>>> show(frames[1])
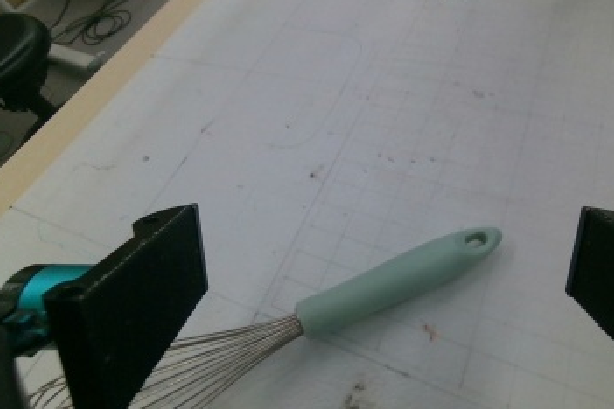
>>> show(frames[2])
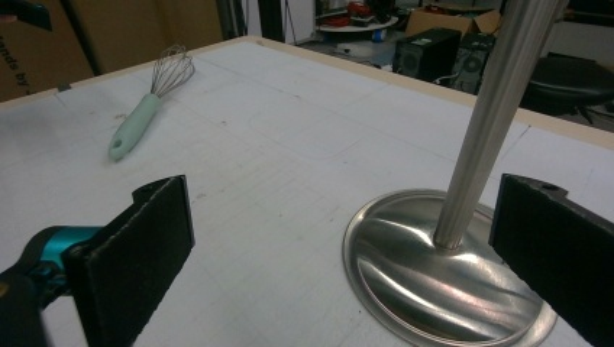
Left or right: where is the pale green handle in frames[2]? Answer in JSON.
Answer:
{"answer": "left"}
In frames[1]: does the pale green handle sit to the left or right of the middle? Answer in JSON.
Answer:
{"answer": "right"}
